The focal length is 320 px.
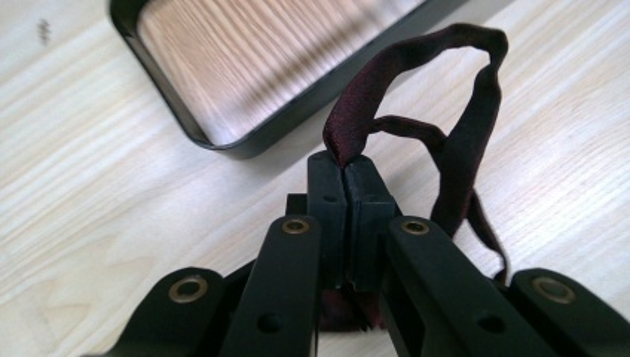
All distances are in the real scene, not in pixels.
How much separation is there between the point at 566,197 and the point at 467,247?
1.94 inches

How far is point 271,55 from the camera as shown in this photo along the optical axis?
0.513 ft

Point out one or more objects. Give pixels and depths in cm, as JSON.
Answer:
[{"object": "black-rimmed tray", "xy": [244, 140], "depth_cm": 12.9}]

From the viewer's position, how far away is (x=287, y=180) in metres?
0.156

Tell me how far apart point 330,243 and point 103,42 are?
0.178 m

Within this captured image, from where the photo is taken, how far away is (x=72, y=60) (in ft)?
0.583

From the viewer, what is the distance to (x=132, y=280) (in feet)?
0.522

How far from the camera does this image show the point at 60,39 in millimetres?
180

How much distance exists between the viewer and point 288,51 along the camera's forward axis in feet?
0.511

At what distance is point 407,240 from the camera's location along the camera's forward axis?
0.072 m

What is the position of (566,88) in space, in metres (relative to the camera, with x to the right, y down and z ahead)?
(0.116, -0.042, 0.148)

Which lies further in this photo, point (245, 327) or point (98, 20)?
point (98, 20)

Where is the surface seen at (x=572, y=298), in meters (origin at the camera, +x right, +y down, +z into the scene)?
(0.046, 0.022, 0.058)

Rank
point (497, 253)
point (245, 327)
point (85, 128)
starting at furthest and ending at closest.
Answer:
point (85, 128)
point (497, 253)
point (245, 327)

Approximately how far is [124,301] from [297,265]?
138 mm

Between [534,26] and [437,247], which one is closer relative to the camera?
[437,247]

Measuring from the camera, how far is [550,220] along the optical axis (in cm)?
14.2

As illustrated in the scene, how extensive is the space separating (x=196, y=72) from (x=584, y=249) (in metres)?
0.195
